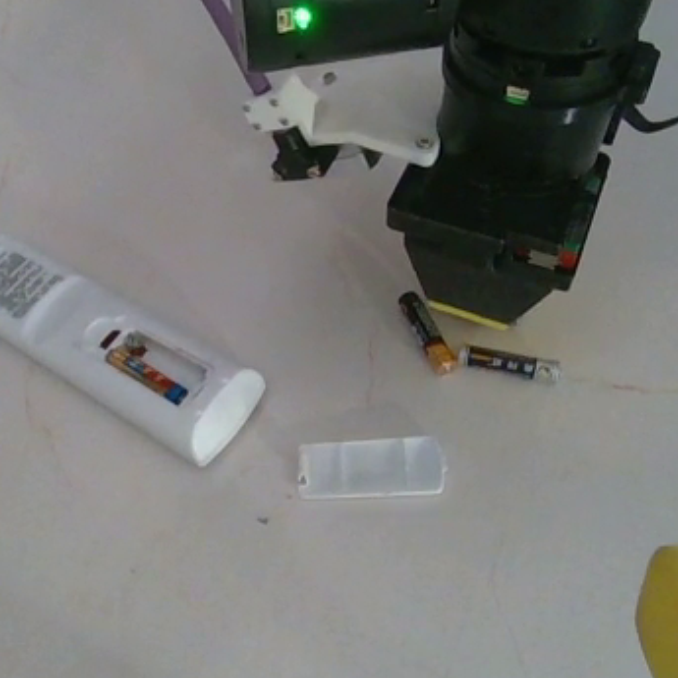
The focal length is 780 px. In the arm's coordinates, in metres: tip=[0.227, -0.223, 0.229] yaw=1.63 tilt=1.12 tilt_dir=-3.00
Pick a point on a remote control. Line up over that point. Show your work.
Remote control: at (105, 350)
Going straight down, the gripper lands: below the picture
Error right in the picture: about -0.100 m
Error up in the picture: about 0.175 m
Picture right, in the arm's axes = (cos(yaw), sin(yaw)) = (cos(1.63), sin(1.63)) = (-0.059, 0.998)
Picture up, in the arm's axes = (-sin(yaw), cos(yaw)) = (-0.998, -0.059)
Move = error right * picture right + error up * picture up = -0.100 * (-0.059, 0.998) + 0.175 * (-0.998, -0.059) = (-0.169, -0.110) m
Target = tip + move = (0.227, -0.223) + (-0.169, -0.110) = (0.058, -0.333) m
Distance to move = sqrt((-0.169)^2 + (-0.110)^2) = 0.202 m
Lined up before the move (within 0.02 m)? 0.202 >= 0.02, so no
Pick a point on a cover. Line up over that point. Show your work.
Cover: at (372, 466)
Going straight down, the gripper lands: below the picture
Error right in the picture: about 0.017 m
Error up in the picture: about 0.117 m
Picture right, in the arm's axes = (cos(yaw), sin(yaw)) = (cos(1.63), sin(1.63)) = (-0.059, 0.998)
Picture up, in the arm's axes = (-sin(yaw), cos(yaw)) = (-0.998, -0.059)
Move = error right * picture right + error up * picture up = 0.017 * (-0.059, 0.998) + 0.117 * (-0.998, -0.059) = (-0.118, 0.010) m
Target = tip + move = (0.227, -0.223) + (-0.118, 0.010) = (0.109, -0.213) m
Distance to move = sqrt((-0.118)^2 + 0.010^2) = 0.118 m
Lined up before the move (within 0.02 m)? 0.118 >= 0.02, so no
